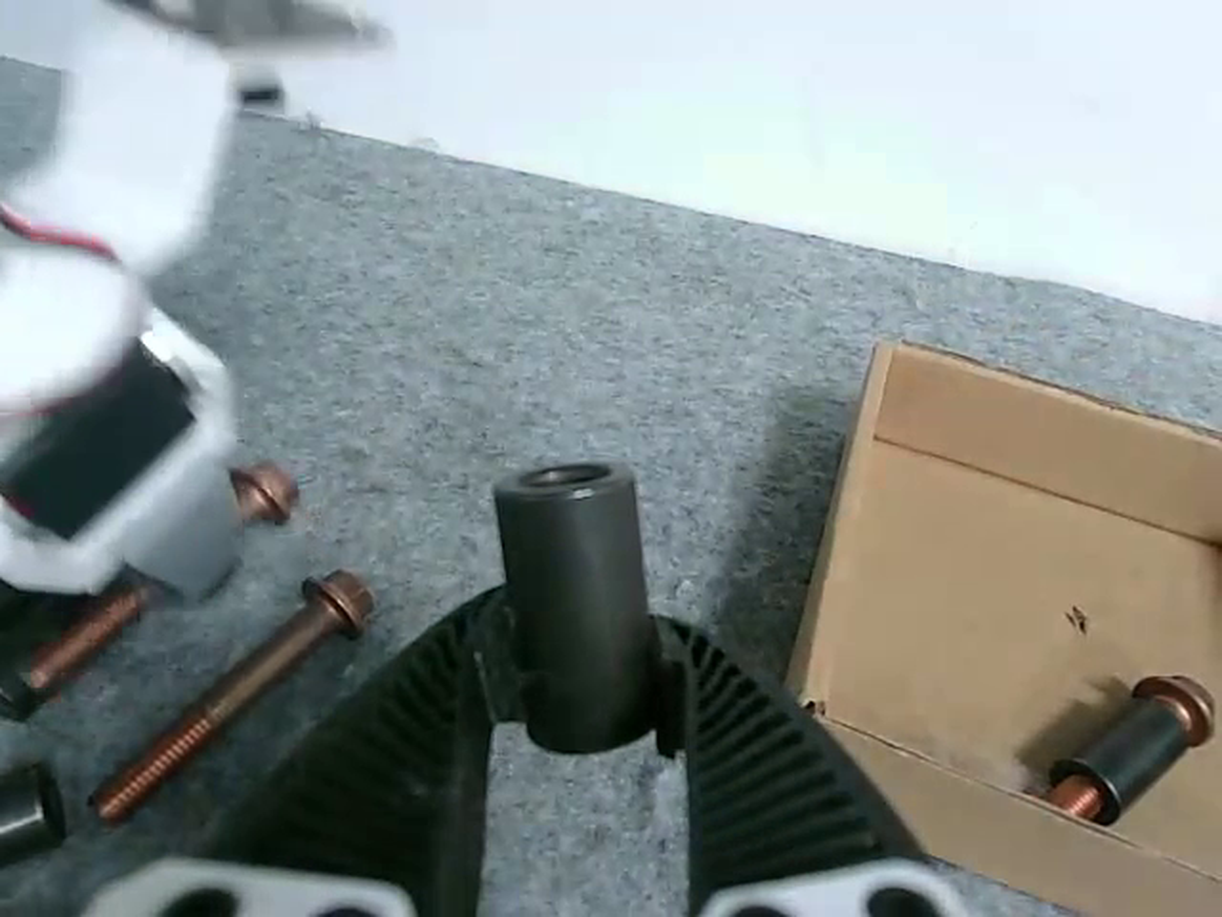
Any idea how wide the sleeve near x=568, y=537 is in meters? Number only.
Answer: 0.017
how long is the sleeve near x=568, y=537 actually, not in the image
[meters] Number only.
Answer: 0.037
